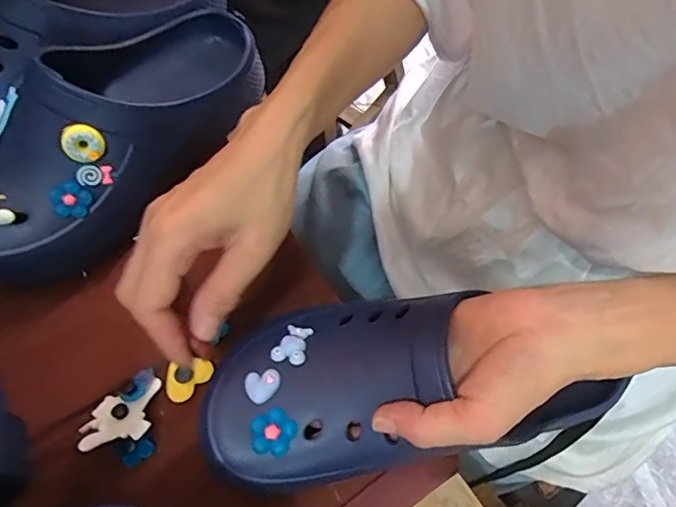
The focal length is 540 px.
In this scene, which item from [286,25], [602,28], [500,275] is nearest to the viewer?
[602,28]

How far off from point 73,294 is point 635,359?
0.370 meters

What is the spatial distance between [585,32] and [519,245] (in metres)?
0.190

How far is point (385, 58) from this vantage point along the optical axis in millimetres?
389

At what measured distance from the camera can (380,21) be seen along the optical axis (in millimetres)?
370

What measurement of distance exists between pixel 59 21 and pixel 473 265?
36.0cm

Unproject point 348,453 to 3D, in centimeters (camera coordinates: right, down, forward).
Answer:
(0.6, 10.9, 29.0)

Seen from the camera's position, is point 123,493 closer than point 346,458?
No

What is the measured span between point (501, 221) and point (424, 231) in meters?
0.073

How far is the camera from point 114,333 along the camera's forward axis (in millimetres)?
390

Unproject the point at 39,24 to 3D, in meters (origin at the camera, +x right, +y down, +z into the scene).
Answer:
(-0.213, -0.164, 0.405)

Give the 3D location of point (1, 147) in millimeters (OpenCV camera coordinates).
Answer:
(-222, -70, 372)

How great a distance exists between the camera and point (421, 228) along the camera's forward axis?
0.456 m

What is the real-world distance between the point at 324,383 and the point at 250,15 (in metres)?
0.445

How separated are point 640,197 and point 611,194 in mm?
23

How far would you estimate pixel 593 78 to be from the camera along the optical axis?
24.6cm

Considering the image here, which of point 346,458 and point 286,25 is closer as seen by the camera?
point 346,458

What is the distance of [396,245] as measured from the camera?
0.474 metres

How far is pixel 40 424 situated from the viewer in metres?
0.368

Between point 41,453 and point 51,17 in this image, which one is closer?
point 41,453

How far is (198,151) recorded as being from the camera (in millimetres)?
423

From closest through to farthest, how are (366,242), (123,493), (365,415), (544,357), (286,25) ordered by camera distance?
(544,357), (365,415), (123,493), (366,242), (286,25)

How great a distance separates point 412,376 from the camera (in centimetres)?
27.9
